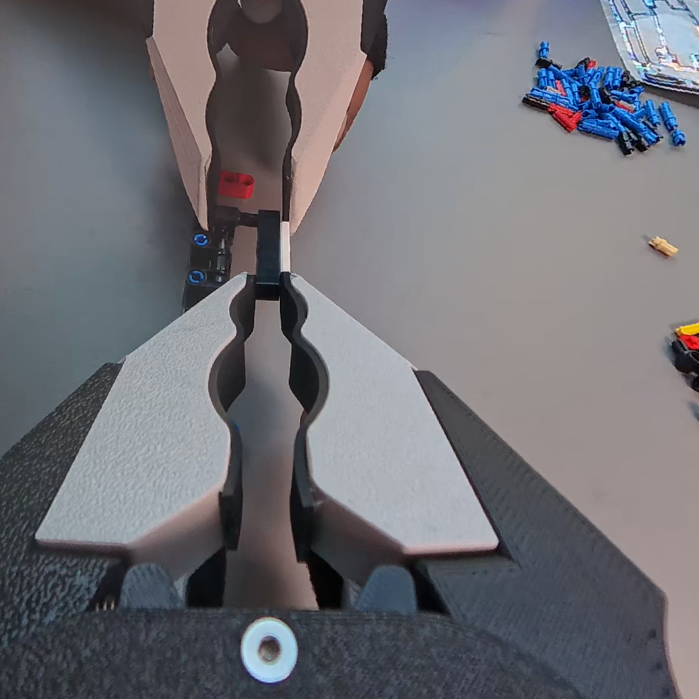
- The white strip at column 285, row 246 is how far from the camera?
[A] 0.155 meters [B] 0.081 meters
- A
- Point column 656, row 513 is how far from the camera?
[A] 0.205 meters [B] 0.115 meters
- A
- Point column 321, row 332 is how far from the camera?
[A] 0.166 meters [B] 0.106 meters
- B
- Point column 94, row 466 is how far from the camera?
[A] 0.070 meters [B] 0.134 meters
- A
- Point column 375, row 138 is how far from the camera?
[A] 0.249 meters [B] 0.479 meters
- A
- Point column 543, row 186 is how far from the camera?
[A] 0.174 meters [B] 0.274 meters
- B
